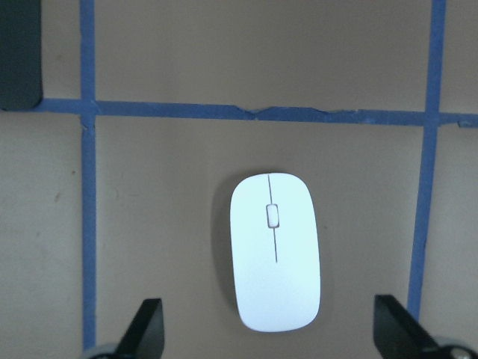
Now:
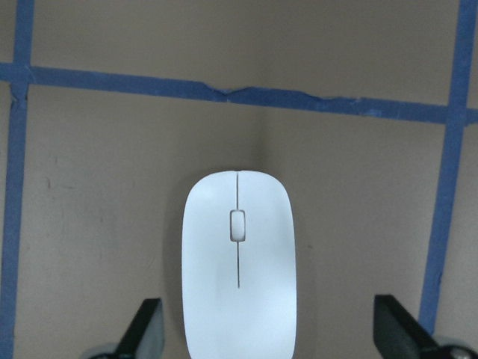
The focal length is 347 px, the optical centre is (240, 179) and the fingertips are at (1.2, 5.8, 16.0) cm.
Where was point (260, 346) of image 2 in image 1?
[293, 306]
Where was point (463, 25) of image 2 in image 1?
[434, 48]
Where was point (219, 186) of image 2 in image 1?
[256, 186]
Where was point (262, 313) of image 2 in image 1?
[294, 281]
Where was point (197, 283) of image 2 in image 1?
[244, 262]
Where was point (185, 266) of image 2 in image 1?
[234, 249]
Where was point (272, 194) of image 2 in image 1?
[296, 190]
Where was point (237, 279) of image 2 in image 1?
[275, 256]
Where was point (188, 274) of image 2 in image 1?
[237, 256]
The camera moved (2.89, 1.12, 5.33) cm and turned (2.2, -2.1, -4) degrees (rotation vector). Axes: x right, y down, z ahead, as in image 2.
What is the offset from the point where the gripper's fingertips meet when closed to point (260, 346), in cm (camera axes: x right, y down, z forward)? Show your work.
Same point in image 1: (293, 306)
Lens distortion: small
Corrected for the turn = (293, 306) rotated by (-2.2, 2.1, 4) degrees = (297, 326)
Shift in x = 297 - 260 = 37 px
Pixels from centre = 297 - 240 = 57 px
Depth = (focal length * move right - pixels from centre * move ahead) / shift = (347 * 2.89 - 57 * 5.33) / 37 = (1002.83 - 303.81) / 37 = 699.02 / 37 = 18.9 cm
Right of the camera = (x - centre x) * depth / focal length = (260 - 240) * 18.9 / 347 = 1.1 cm
Down from the camera = (y - centre y) * depth / focal length = (346 - 179) * 18.9 / 347 = 9.1 cm
Offset = (right, down, depth) - fingertips = (1.1, 9.1, 18.9) - (1.2, 5.8, 16.0) = (-0.1, 3.3, 2.9) cm
Between the fingers? no
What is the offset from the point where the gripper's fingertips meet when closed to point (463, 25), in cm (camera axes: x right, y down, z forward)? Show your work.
Same point in image 1: (434, 48)
Lens distortion: small
Corrected for the turn = (434, 48) rotated by (-2.2, 2.1, 4) degrees = (457, 75)
Shift in y = 75 - 25 = 50 px
Pixels from centre = 75 - 179 = -104 px
Depth = (focal length * move down - pixels from centre * move ahead) / shift = (347 * 1.12 - (-104) * 5.33) / 50 = (388.64 - (-554.32)) / 50 = 942.96 / 50 = 18.9 cm
Right of the camera = (x - centre x) * depth / focal length = (463 - 240) * 18.9 / 347 = 12.1 cm
Down from the camera = (y - centre y) * depth / focal length = (25 - 179) * 18.9 / 347 = -8.4 cm
Offset = (right, down, depth) - fingertips = (12.1, -8.4, 18.9) - (1.2, 5.8, 16.0) = (10.9, -14.2, 2.9) cm
Between the fingers? no
